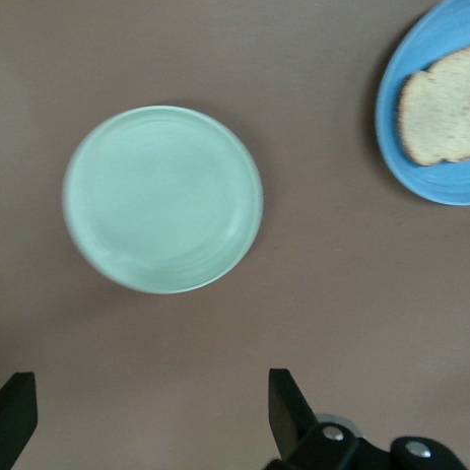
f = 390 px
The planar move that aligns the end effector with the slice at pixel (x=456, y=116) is twenty-seven centimetres to the right and fifteen centimetres up.
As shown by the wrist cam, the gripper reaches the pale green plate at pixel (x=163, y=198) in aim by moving up.
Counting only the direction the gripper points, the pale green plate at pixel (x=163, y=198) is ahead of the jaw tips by twenty-six centimetres.
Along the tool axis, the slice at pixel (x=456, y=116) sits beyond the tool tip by twenty-two centimetres.
